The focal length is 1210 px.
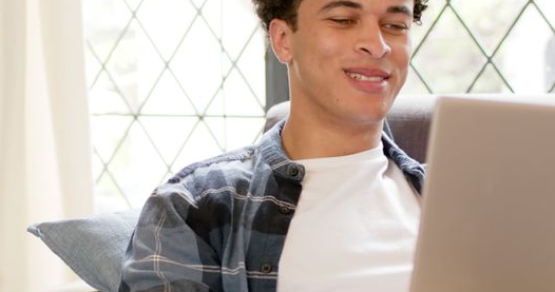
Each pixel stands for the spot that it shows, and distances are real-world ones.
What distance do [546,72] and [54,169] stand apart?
3.98 ft

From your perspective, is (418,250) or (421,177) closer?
(418,250)

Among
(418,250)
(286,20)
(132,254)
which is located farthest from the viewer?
(286,20)

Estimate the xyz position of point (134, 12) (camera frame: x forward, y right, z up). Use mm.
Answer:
(3132, -371, 348)

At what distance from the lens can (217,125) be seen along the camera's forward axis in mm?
3104

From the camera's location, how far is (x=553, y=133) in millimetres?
1129

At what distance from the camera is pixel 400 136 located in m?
2.06

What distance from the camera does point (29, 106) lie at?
3.00m

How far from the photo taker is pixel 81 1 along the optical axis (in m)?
2.94

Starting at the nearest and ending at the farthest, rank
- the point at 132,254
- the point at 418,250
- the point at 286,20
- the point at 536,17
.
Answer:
1. the point at 418,250
2. the point at 132,254
3. the point at 286,20
4. the point at 536,17

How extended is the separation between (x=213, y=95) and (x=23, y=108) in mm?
482

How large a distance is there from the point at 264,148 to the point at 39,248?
1.31m

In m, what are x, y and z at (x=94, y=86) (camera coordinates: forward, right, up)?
(3.22, -0.49, 0.16)

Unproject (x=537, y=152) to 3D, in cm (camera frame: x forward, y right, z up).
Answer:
(113, 24, -1)

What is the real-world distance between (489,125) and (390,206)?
73cm

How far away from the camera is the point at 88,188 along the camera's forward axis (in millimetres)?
2979

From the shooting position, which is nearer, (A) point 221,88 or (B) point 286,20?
(B) point 286,20

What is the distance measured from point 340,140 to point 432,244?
30.8 inches

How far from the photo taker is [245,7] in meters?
3.02

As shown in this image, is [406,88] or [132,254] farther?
[406,88]

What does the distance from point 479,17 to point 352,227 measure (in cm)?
117

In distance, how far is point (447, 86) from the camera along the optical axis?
2844 mm

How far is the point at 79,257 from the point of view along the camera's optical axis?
181cm
